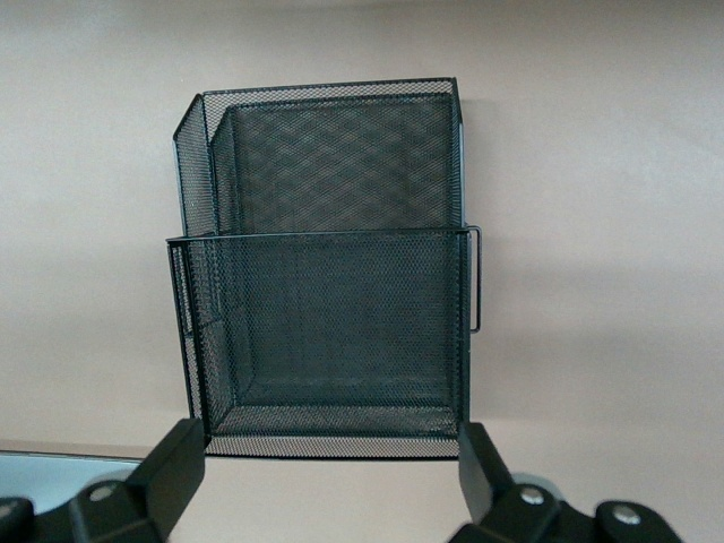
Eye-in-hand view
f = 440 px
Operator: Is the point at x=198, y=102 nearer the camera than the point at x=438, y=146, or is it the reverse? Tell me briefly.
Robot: Looks like the point at x=198, y=102.
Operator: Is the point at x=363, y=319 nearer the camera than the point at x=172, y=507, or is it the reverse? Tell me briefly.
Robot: Looks like the point at x=172, y=507.
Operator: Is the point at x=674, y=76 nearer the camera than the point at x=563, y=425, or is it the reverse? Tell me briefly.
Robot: Looks like the point at x=674, y=76.
